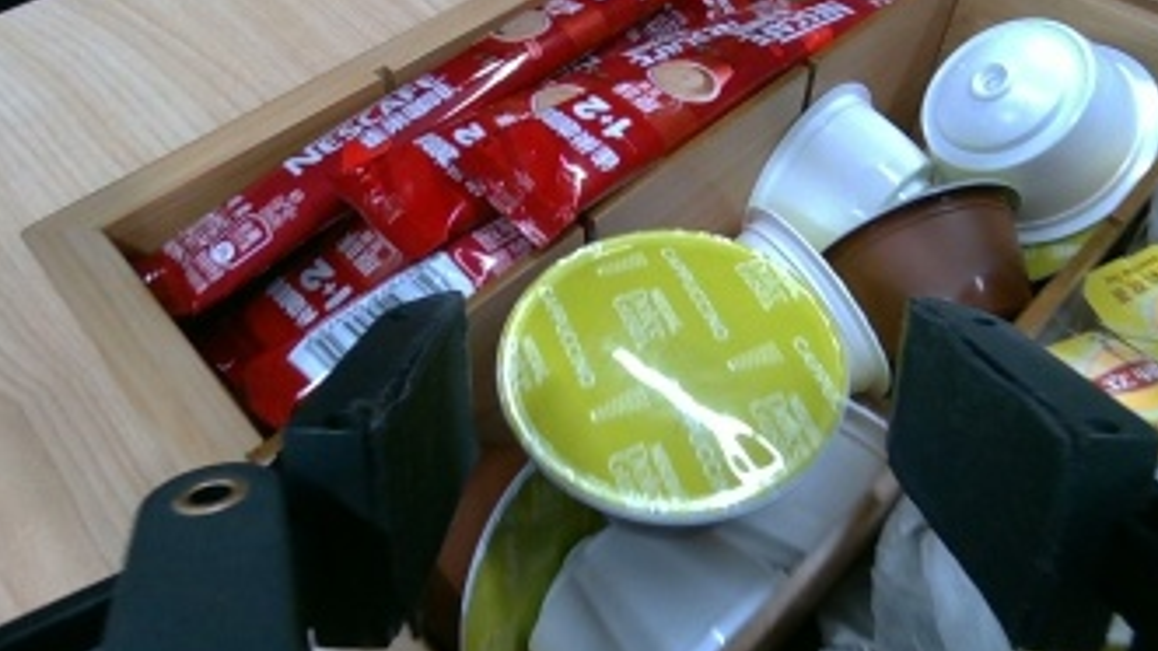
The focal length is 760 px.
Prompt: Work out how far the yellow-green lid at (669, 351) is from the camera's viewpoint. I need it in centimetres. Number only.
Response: 11.4

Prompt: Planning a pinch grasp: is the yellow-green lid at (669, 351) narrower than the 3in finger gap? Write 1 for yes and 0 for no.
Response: 1

